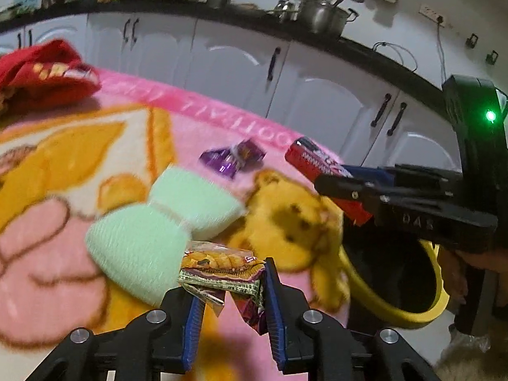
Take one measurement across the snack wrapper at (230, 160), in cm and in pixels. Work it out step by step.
Actual span ≈ 7.2 cm
Opposite edges: (209, 167), (264, 151)
Apparent span = √((264 − 209)² + (167 − 151)²) = 57 px
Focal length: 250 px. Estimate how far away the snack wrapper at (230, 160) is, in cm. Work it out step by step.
Distance from the camera = focal length × actual span ÷ apparent span = 250 × 7.2 ÷ 57 = 31.6 cm
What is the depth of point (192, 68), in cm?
92.7
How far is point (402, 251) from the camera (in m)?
0.426
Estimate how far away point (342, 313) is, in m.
0.196
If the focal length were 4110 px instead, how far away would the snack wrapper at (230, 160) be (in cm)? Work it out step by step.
Distance from the camera = focal length × actual span ÷ apparent span = 4110 × 7.2 ÷ 57 = 519.2 cm
